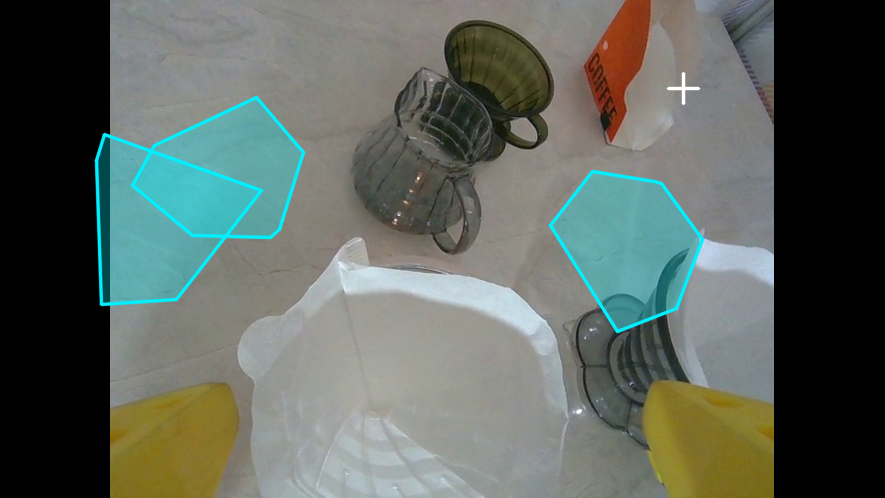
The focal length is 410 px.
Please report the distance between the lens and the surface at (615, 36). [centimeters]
Around 46.5 cm

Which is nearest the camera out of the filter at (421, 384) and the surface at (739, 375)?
The filter at (421, 384)

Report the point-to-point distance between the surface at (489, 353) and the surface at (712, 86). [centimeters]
Around 69.9 cm

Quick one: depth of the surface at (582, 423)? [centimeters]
Around 34.6 cm

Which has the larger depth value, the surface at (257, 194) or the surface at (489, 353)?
The surface at (257, 194)

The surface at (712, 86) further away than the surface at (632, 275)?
Yes

